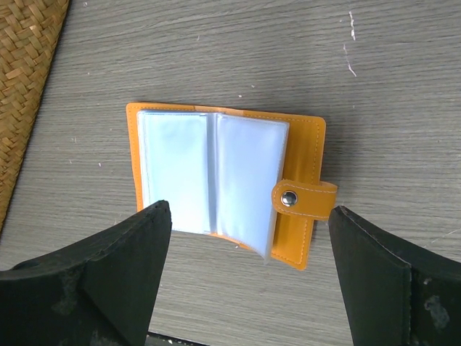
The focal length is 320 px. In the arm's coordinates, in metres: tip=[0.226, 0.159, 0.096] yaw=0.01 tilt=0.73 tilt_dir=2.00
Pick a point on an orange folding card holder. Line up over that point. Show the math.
Orange folding card holder: at (314, 192)
Spot straight below the gripper: (273, 190)
Offset right in the picture ~ 0.023 m
Offset up in the picture ~ 0.000 m
Picture right, in the arm's axes = (cos(yaw), sin(yaw)) = (cos(0.01), sin(0.01)) = (1.000, 0.010)
Picture up, in the arm's axes = (-sin(yaw), cos(yaw)) = (-0.010, 1.000)
Move = offset right * picture right + offset up * picture up = 0.023 * (1.000, 0.010) + 0.000 * (-0.010, 1.000) = (0.023, 0.000) m
New position = tip + move = (0.226, 0.159) + (0.023, 0.000) = (0.249, 0.159) m
Distance to move = sqrt(0.023**2 + 0.000**2) = 0.023 m
Lined up already (within 0.02 m)? 0.023 >= 0.02, so no
